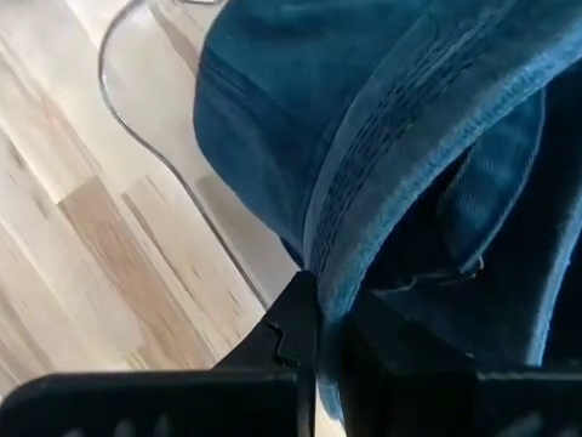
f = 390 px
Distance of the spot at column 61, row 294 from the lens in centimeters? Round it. Approximately 29 cm
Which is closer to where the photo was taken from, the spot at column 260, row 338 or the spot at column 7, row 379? The spot at column 260, row 338
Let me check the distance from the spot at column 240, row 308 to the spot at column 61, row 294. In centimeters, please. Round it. Approximately 13 cm
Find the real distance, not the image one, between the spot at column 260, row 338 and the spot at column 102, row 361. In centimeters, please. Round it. Approximately 27 cm
